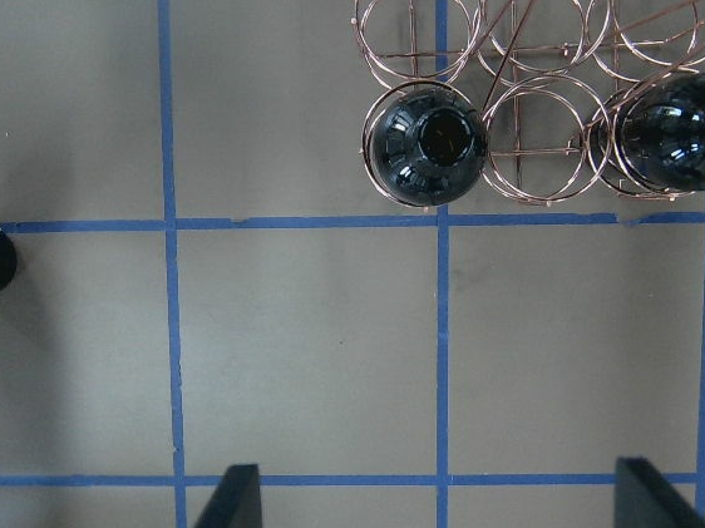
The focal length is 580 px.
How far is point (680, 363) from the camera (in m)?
0.521
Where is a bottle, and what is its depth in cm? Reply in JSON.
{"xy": [693, 133], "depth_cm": 33.3}
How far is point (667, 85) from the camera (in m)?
0.359
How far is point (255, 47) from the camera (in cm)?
50.3
